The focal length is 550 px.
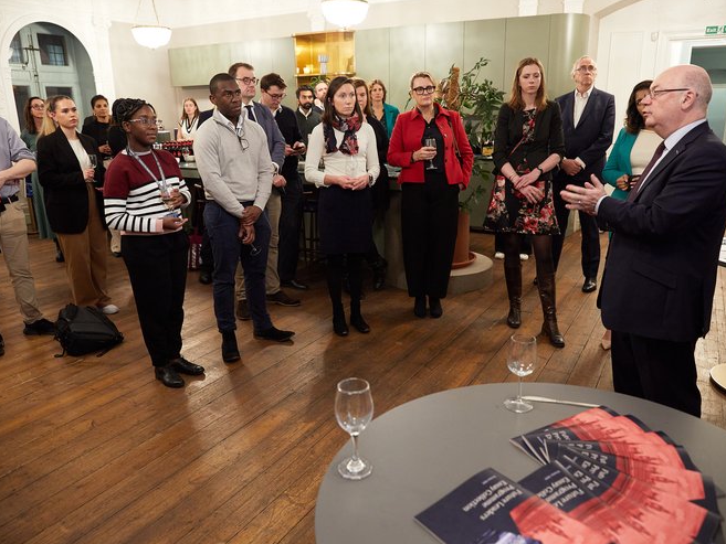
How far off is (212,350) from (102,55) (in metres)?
7.18

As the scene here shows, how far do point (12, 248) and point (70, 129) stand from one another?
3.01ft

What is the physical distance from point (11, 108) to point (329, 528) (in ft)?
28.0

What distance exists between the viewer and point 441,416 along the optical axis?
138 cm

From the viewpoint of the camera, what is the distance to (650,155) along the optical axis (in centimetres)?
328

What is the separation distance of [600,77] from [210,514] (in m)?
7.04

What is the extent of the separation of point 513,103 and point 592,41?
4.24 metres

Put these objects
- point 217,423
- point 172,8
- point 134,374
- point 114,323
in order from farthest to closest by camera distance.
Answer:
point 172,8
point 114,323
point 134,374
point 217,423

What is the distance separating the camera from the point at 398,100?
7.63 metres

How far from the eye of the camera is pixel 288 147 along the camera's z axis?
14.0ft

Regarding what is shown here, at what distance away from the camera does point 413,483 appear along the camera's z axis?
1146 mm

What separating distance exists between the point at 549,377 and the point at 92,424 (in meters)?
2.43

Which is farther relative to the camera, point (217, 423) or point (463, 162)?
point (463, 162)

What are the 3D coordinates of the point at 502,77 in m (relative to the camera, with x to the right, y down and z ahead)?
(1.71, -2.39, 6.72)

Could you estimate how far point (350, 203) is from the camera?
3521 millimetres

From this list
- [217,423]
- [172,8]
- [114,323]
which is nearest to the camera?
[217,423]

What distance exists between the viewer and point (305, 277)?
5.08m

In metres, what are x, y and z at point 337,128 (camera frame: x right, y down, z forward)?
(-0.16, -0.90, 3.43)

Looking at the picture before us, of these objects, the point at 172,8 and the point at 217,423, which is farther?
the point at 172,8

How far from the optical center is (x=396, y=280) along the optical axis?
15.4 ft

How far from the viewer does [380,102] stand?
18.1 ft

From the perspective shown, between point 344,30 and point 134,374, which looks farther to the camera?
point 344,30

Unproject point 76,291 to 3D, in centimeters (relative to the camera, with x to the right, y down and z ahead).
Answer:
(-213, 15, 414)
